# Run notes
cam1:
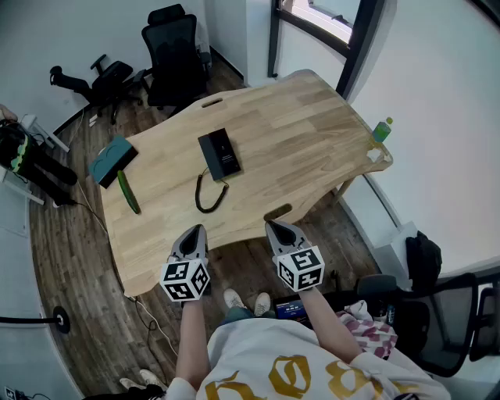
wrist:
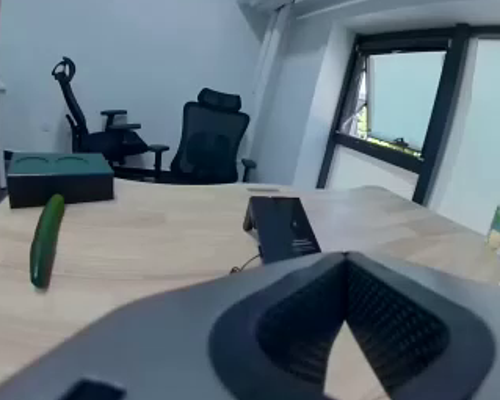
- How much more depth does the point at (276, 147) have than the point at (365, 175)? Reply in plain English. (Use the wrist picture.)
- My estimate is 0.6m.
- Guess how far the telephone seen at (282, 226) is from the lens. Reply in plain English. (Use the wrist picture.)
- Looks like 0.5m.
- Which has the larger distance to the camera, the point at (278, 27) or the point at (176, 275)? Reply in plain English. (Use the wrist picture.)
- The farther one is the point at (278, 27).
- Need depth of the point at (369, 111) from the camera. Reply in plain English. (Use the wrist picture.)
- It's about 1.7m away.
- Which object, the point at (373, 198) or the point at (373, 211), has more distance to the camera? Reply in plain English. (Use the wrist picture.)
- That would be the point at (373, 198).
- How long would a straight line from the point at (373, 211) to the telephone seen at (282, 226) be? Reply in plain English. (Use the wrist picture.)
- That's roughly 0.5m.
